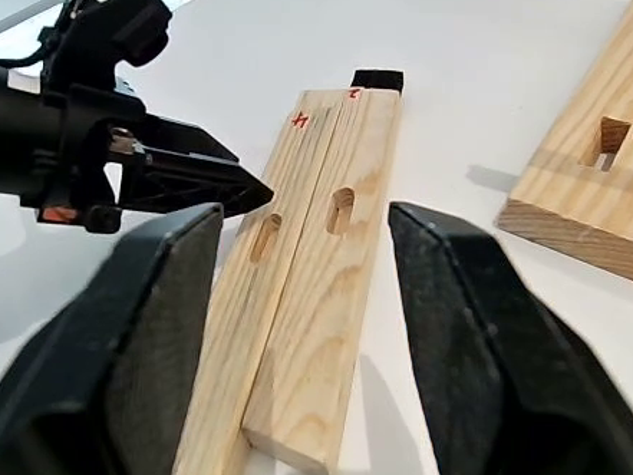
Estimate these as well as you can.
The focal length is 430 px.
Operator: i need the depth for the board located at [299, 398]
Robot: approx. 16.6 cm
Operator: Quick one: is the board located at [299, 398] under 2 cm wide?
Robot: no
